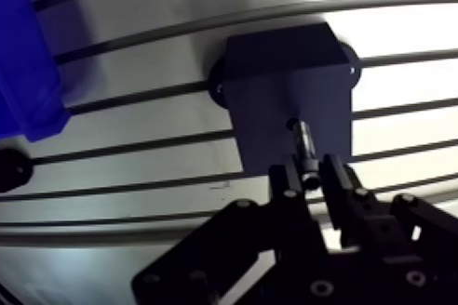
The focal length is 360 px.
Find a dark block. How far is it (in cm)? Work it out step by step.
Location: (289, 78)
Endpoints: (228, 108), (350, 88)
Size in the image = sqrt((350 - 228)**2 + (108 - 88)**2) = 124 px
Physical size ~ 7.2 cm
Depth = focal length * physical size / size in the image = 360 * 7.2 / 124 = 20.9 cm
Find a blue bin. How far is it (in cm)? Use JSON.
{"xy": [4, 89], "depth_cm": 19.4}
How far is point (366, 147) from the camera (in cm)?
31.9
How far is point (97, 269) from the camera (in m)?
0.431
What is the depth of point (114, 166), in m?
0.333
